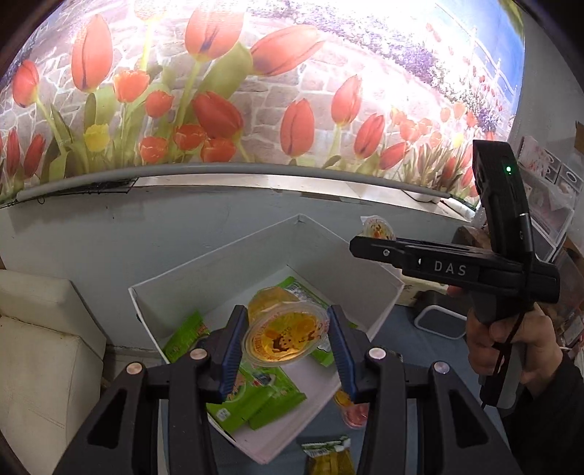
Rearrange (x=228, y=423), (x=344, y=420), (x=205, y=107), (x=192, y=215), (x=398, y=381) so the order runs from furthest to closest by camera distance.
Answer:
(x=192, y=215), (x=205, y=107), (x=344, y=420), (x=228, y=423), (x=398, y=381)

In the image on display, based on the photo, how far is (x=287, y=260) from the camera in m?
0.425

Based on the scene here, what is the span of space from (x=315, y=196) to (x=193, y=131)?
0.264 meters

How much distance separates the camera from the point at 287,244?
392 mm

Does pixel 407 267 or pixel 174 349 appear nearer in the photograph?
pixel 407 267

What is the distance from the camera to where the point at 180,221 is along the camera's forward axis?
405 millimetres

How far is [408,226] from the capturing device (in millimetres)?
553

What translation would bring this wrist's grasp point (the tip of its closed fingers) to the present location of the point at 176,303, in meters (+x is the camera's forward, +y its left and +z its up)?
(0.122, 0.139, -0.029)

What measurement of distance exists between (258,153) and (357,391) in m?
0.348

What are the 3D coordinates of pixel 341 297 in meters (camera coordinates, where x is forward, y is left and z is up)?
(0.377, -0.093, -0.079)

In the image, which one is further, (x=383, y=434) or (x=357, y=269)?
(x=357, y=269)

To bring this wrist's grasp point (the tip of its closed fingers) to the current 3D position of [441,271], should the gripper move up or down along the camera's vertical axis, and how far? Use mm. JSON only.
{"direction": "up", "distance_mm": 23}

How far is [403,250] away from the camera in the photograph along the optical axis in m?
0.139

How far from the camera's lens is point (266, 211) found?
0.437 metres

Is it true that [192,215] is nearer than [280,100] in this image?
No

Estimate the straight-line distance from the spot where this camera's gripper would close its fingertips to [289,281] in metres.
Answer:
0.253

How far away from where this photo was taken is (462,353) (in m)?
0.334

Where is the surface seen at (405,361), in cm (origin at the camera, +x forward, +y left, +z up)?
(31.7, -20.3, -18.9)

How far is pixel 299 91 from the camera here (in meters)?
0.280

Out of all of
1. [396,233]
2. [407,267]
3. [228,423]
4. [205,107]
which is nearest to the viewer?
[407,267]

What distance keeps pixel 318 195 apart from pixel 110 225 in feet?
1.461

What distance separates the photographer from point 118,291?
47.8cm

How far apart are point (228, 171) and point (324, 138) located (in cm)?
17.2

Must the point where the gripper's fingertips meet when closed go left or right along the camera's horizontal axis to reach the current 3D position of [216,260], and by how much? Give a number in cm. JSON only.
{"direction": "left", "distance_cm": 8.9}

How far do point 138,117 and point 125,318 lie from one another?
0.602 meters

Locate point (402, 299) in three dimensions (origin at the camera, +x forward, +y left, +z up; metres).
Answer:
(0.401, -0.228, -0.094)

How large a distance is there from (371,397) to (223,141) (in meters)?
0.350
